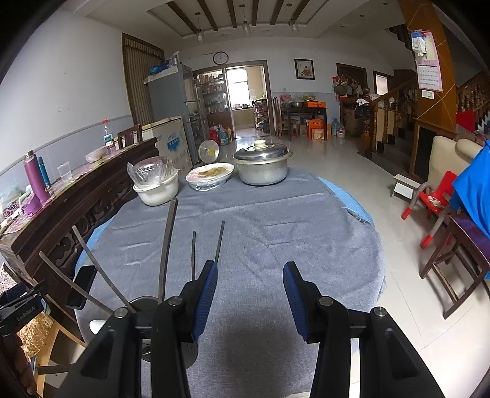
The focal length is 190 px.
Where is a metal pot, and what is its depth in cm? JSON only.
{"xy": [261, 163], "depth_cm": 56.1}
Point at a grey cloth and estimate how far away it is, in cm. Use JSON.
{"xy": [252, 350], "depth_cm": 21.6}
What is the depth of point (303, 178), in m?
0.66
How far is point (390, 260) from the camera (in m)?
0.96
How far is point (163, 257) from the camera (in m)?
0.18
